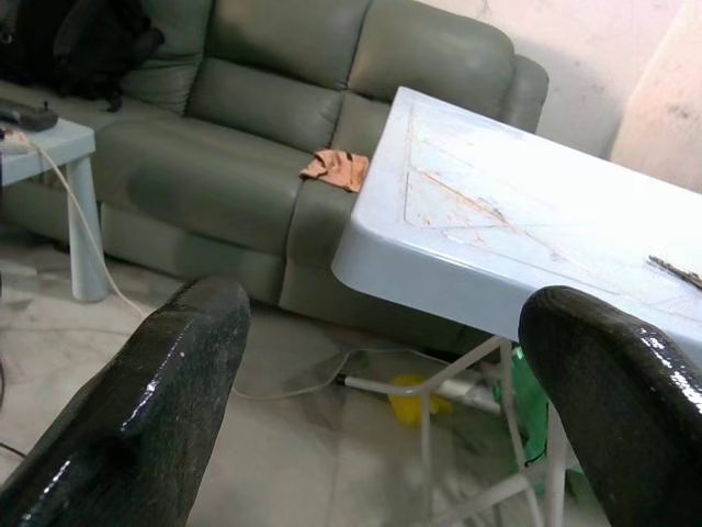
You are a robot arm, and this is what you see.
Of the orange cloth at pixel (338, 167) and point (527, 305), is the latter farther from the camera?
no
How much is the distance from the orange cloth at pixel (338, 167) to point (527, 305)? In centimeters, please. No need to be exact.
around 112 centimeters
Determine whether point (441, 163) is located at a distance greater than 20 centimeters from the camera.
yes
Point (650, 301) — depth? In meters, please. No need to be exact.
around 0.32 meters
